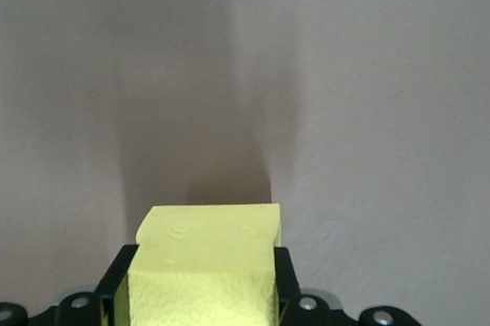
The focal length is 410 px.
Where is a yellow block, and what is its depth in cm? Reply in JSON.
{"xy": [201, 271], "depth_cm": 12.9}
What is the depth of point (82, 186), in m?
0.206
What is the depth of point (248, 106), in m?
0.198
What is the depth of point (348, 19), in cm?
19.1
